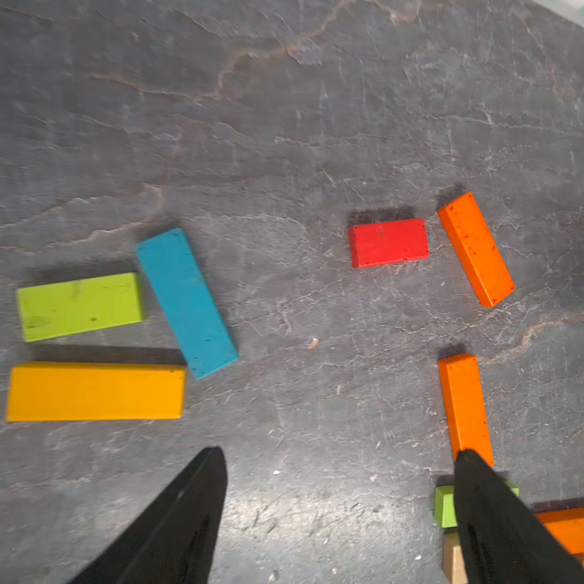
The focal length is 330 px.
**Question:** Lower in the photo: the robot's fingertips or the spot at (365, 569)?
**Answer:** The spot at (365, 569)

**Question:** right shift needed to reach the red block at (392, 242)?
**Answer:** Yes

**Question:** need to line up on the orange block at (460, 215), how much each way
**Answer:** Right 10.3 cm / up 1.3 cm

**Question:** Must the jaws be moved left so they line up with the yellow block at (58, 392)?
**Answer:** Yes

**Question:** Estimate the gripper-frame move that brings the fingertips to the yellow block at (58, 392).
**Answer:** Left 16.1 cm / down 5.0 cm / forward 7.9 cm

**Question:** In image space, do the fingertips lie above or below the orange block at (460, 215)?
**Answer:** Below

